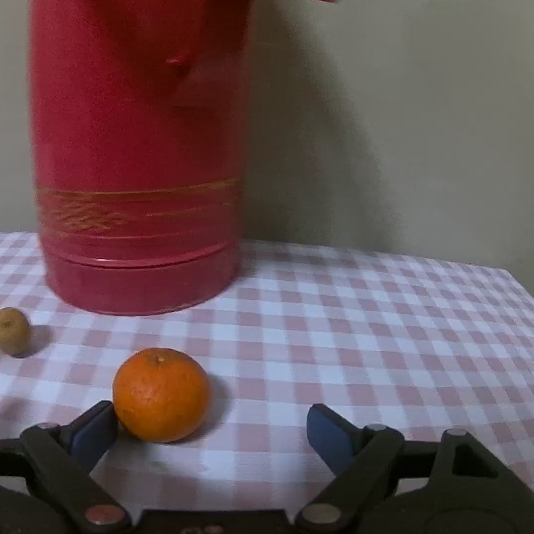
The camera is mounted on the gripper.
Scrolling through this picture from its upper end, which of the red plastic thermos or the round orange tangerine located at (161,394) do you come across first?
=> The red plastic thermos.
If the photo were read like a map with north at the top, which of the round orange tangerine located at (161,394) or the red plastic thermos would be further north?
=> The red plastic thermos.
